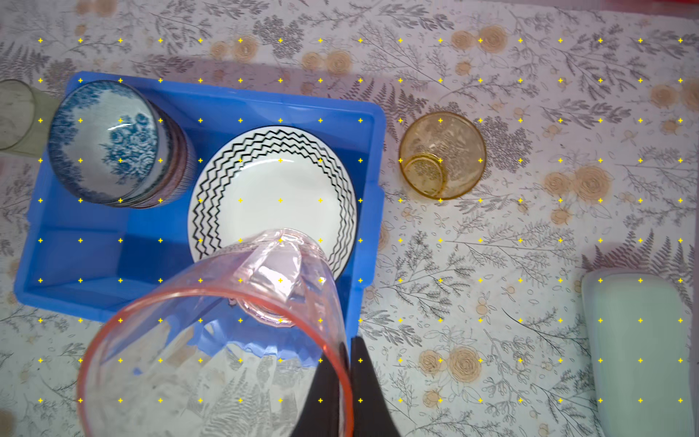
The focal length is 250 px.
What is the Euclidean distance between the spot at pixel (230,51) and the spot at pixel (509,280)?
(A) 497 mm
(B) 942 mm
A

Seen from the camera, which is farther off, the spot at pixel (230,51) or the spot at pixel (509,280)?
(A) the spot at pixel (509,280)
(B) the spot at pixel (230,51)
B

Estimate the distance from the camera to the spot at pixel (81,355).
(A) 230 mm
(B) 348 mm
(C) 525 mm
B

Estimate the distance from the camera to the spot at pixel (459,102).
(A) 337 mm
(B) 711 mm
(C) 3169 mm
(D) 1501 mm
A

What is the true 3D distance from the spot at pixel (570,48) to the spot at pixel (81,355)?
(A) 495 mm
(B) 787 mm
B

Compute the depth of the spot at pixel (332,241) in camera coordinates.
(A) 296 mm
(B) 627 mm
A

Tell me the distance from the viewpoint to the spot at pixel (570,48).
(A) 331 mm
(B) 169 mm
A

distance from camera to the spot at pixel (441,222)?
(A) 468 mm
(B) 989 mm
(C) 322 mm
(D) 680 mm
C

